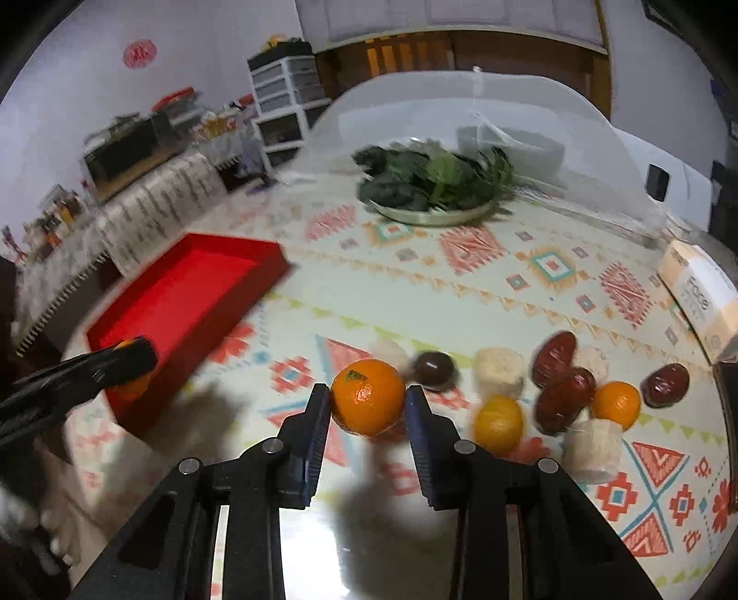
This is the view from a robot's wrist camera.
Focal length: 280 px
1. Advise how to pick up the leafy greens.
Gently, without crushing the leaves
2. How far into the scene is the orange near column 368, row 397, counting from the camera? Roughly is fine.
11 cm
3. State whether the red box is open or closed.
Open
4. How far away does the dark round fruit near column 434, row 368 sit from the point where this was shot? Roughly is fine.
16 cm
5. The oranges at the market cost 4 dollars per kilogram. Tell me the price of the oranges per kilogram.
The oranges cost 4 dollars per kilogram.
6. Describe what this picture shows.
A black gripper holds an orange fruit over a patterned tablecloth, with dark red fruits, pale chunks, a red box and a plate of leafy greens around it.
